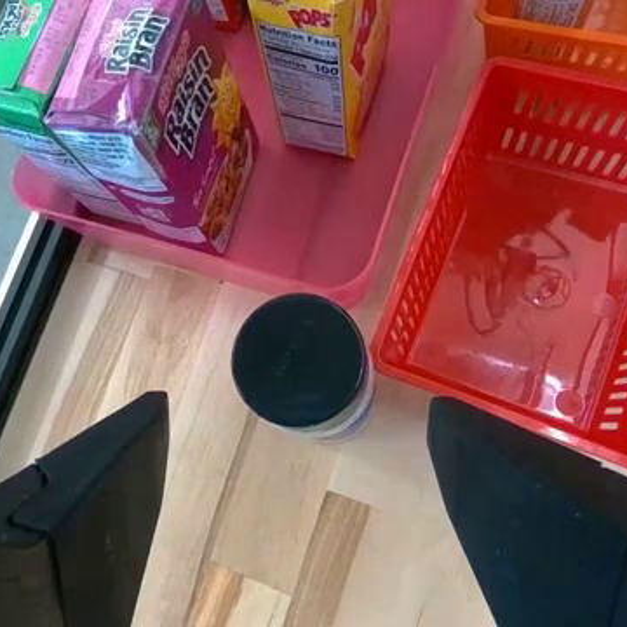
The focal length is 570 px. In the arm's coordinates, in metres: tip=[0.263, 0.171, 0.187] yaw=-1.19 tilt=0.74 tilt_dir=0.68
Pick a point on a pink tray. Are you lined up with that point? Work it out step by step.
Pink tray: at (319, 201)
Where the gripper would land, going straight down: (367, 480)
Offset right in the image ≈ -0.016 m
Offset up in the image ≈ 0.149 m
Image right, in the arm's axes = (cos(yaw), sin(yaw)) = (cos(-1.19), sin(-1.19)) = (0.372, -0.928)
Image up, in the arm's axes = (-sin(yaw), cos(yaw)) = (0.928, 0.372)
Move = offset right × image right + offset up × image up = -0.016 × (0.372, -0.928) + 0.149 × (0.928, 0.372) = (0.132, 0.070) m
New position = tip + move = (0.263, 0.171) + (0.132, 0.070) = (0.395, 0.241) m
Length of the move = √(0.132² + 0.070²) = 0.149 m
Lined up (within 0.02 m)? 0.149 ≥ 0.02, so no
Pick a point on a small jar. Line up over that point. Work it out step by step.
Small jar: at (303, 375)
Where the gripper would land, going straight down: (367, 480)
Offset right in the image ≈ -0.010 m
Offset up in the image ≈ 0.026 m
Image right, in the arm's axes = (cos(yaw), sin(yaw)) = (cos(-1.19), sin(-1.19)) = (0.372, -0.928)
Image up, in the arm's axes = (-sin(yaw), cos(yaw)) = (0.928, 0.372)
Move = offset right × image right + offset up × image up = -0.010 × (0.372, -0.928) + 0.026 × (0.928, 0.372) = (0.020, 0.019) m
New position = tip + move = (0.263, 0.171) + (0.020, 0.019) = (0.283, 0.190) m
Length of the move = √(0.020² + 0.019²) = 0.028 m
Lined up to begin with (within 0.02 m)? 0.028 ≥ 0.02, so no
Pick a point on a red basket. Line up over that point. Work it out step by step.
Red basket: at (551, 316)
Where the gripper would land, going straight down: (367, 480)
Offset right in the image ≈ 0.092 m
Offset up in the image ≈ 0.074 m
Image right, in the arm's axes = (cos(yaw), sin(yaw)) = (cos(-1.19), sin(-1.19)) = (0.372, -0.928)
Image up, in the arm's axes = (-sin(yaw), cos(yaw)) = (0.928, 0.372)
Move = offset right × image right + offset up × image up = 0.092 × (0.372, -0.928) + 0.074 × (0.928, 0.372) = (0.103, -0.058) m
New position = tip + move = (0.263, 0.171) + (0.103, -0.058) = (0.366, 0.113) m
Length of the move = √(0.103² + (-0.058)²) = 0.118 m
Lined up to begin with (within 0.02 m)? 0.118 ≥ 0.02, so no
